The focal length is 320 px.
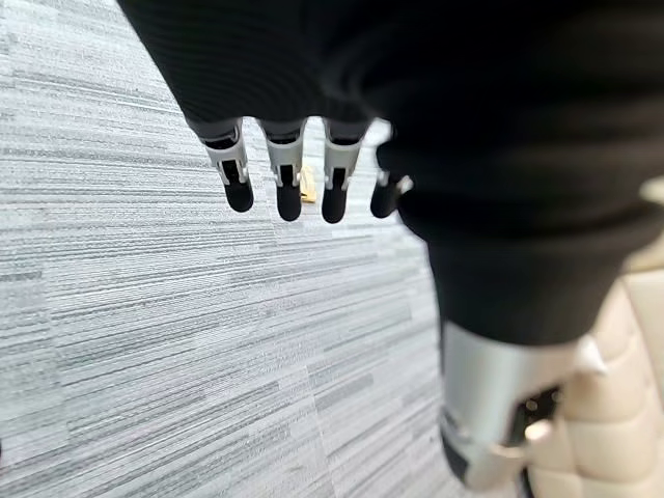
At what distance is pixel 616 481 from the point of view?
1052 millimetres

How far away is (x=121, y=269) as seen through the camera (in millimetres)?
508

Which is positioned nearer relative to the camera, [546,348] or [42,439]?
[546,348]

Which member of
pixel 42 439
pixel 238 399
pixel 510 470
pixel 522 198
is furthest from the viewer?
pixel 238 399

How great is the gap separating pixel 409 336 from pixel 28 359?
0.75m

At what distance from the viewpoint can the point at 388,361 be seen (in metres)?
0.82

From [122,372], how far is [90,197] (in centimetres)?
27.0

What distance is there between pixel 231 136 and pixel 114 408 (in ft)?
1.69

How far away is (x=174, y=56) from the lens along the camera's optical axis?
2.81 inches

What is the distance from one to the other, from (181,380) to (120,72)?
51.4 cm

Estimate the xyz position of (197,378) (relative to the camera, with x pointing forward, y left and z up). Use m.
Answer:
(0.550, 0.239, -0.187)

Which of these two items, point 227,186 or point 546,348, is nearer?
point 546,348

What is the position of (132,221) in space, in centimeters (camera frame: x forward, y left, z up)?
(52.6, 33.4, 7.5)

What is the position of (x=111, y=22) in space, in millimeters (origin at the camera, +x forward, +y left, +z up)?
(531, 375, 405)

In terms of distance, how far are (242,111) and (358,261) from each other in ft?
2.38

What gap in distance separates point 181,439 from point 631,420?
4.241ft

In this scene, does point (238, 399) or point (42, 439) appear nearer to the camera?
point (42, 439)

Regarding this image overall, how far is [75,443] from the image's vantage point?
44.0 cm

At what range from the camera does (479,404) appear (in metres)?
0.08

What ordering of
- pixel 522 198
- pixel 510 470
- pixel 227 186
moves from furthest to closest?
1. pixel 227 186
2. pixel 510 470
3. pixel 522 198

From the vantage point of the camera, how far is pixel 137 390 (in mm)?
495

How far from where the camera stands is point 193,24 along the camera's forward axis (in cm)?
6.2

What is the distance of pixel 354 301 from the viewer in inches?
30.82
